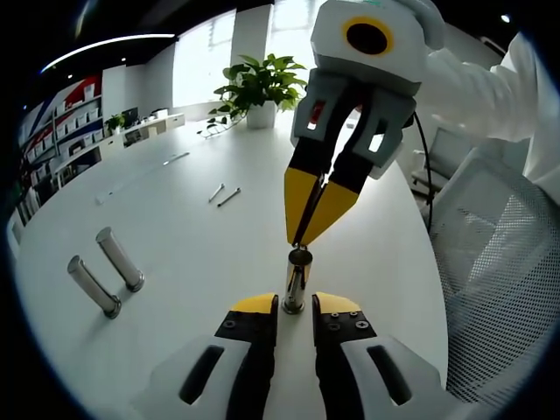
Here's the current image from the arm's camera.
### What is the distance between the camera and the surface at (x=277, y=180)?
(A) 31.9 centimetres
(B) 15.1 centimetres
A

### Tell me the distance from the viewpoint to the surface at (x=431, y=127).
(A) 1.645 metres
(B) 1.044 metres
A

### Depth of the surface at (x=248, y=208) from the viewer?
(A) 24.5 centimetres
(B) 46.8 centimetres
A

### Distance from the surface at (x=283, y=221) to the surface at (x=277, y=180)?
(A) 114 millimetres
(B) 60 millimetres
A

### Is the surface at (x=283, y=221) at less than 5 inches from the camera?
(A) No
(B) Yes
A

